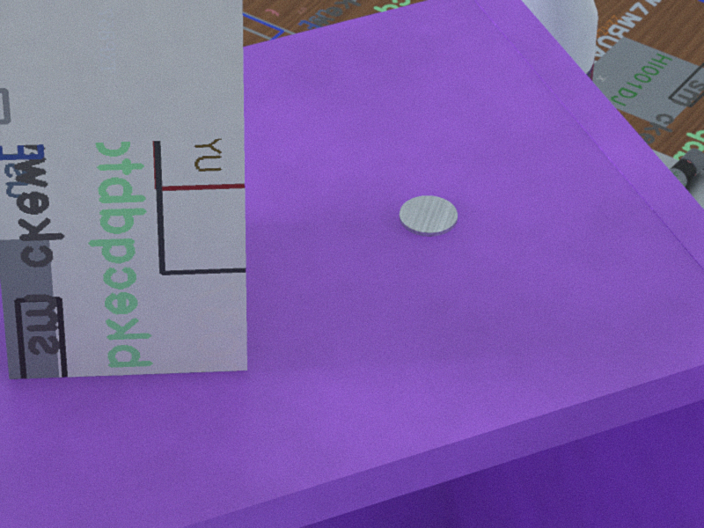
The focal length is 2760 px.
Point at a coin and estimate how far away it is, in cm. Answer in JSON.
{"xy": [428, 216], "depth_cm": 89.7}
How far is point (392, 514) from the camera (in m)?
1.154
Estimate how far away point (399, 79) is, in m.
0.957
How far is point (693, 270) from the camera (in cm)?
88.1
